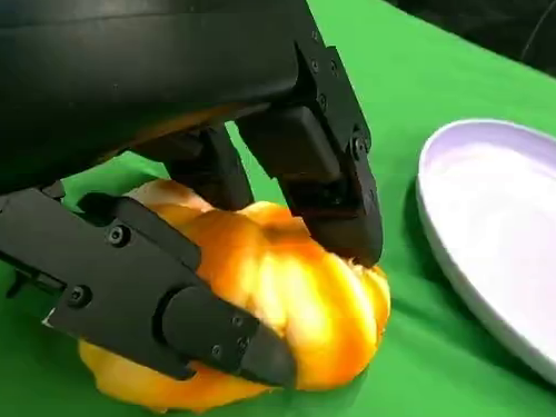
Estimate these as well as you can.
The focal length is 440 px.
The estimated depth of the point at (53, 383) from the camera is 12.9 cm.
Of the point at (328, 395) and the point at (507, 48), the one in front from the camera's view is the point at (328, 395).
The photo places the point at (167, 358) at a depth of 9.5 cm.
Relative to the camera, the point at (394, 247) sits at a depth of 20.0 cm.
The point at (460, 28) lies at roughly 82.8 cm from the camera.
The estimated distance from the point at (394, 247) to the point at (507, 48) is 80.4 cm.
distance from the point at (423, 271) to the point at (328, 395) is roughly 7.7 cm
